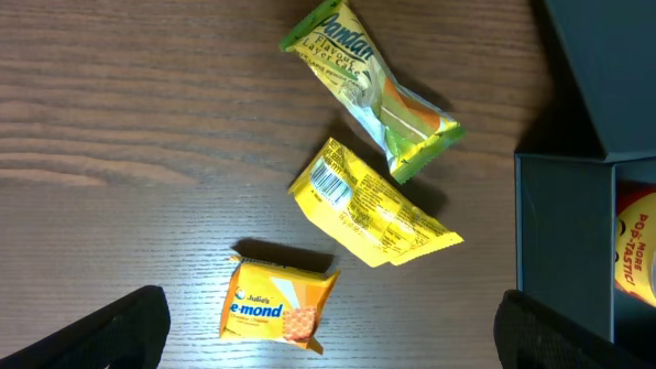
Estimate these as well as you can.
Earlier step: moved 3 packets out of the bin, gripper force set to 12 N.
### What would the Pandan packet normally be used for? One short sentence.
It holds a snack for someone to eat.

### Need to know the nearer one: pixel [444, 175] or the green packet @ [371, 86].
The green packet @ [371, 86].

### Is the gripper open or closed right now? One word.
Open

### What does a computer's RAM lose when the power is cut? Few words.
Its stored data

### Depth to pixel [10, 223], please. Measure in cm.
23.6 cm.

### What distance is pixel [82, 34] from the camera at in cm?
22.2 cm.

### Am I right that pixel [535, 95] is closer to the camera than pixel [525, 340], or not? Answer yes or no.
No.

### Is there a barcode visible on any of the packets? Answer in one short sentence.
Yes, one of the packets has a barcode showing.

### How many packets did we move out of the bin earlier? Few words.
3 packets

